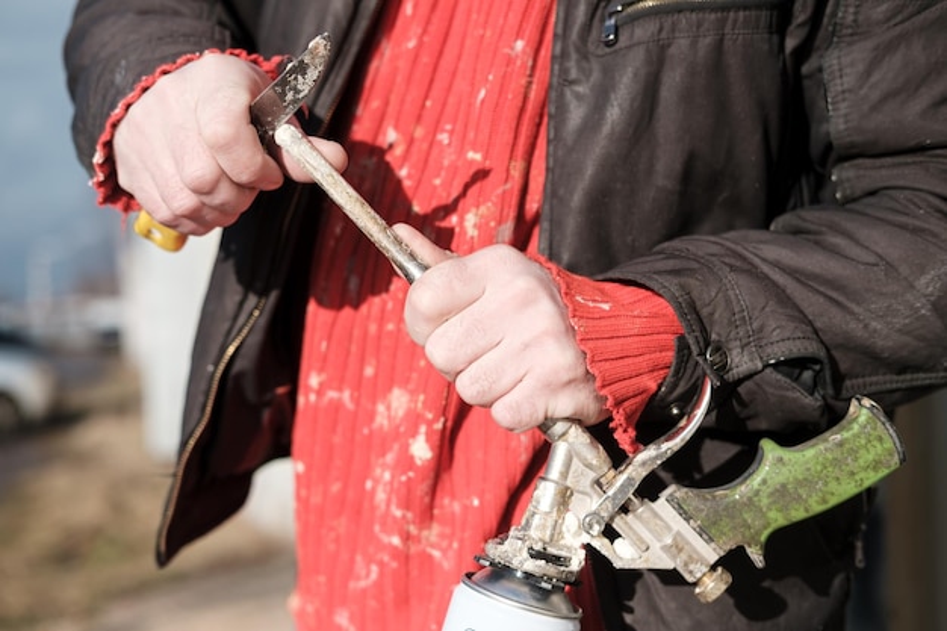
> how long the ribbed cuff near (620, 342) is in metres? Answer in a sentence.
In the real world, the longest dimension of the ribbed cuff near (620, 342) is about 0.085 metres.
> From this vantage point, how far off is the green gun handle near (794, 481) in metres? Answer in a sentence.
The green gun handle near (794, 481) lies at roughly 0.854 metres from the camera.
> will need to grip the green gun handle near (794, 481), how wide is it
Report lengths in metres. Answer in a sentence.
The green gun handle near (794, 481) measures 0.045 metres across.
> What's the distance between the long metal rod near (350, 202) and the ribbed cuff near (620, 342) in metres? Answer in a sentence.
The ribbed cuff near (620, 342) lies at a distance from the long metal rod near (350, 202) of about 0.151 metres.
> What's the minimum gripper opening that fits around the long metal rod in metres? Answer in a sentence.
The long metal rod is approximately 0.011 metres in width.
